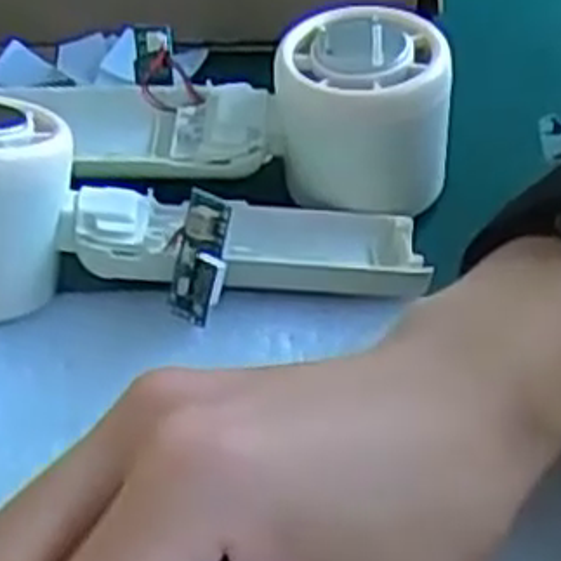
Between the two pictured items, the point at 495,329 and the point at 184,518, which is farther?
the point at 495,329

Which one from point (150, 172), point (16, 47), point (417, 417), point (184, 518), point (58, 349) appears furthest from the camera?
point (16, 47)

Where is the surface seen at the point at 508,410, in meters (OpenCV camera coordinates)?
(0.049, 0.028, 0.256)

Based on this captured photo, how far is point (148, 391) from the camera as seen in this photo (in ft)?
0.785

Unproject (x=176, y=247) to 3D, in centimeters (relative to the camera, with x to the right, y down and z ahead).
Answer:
(-3.0, -1.0, 34.5)

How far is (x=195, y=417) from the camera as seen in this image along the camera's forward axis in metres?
0.225

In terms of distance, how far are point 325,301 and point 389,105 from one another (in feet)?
0.211

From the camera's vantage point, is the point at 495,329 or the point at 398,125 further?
the point at 398,125

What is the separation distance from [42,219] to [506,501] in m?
0.163

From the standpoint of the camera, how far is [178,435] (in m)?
0.222

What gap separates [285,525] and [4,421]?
0.135 m

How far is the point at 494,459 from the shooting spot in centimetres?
24.8

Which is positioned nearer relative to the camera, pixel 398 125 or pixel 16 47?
pixel 398 125

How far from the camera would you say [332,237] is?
0.390 metres

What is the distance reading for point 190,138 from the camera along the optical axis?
401mm

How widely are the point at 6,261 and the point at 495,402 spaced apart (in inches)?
6.22

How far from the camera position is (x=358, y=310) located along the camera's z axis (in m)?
0.356

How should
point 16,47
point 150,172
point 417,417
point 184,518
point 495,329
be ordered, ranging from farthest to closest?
1. point 16,47
2. point 150,172
3. point 495,329
4. point 417,417
5. point 184,518

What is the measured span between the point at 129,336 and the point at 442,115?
0.120 meters

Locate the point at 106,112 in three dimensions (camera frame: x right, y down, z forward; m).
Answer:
(-0.061, -0.059, 0.414)

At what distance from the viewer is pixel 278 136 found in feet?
1.289

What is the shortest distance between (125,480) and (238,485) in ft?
0.075

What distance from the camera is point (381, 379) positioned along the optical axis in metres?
0.248
